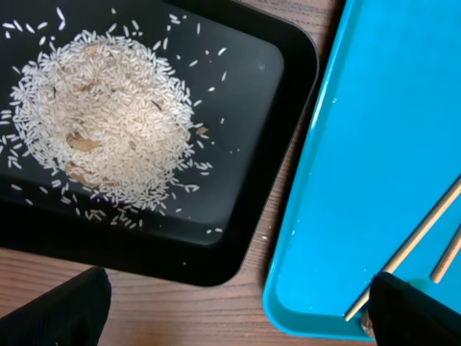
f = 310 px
Forward distance along the gripper's axis, fingertips to the teal tray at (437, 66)?
6.8 inches
Is the teal tray on the left or right of the gripper as seen in the photo?
Right
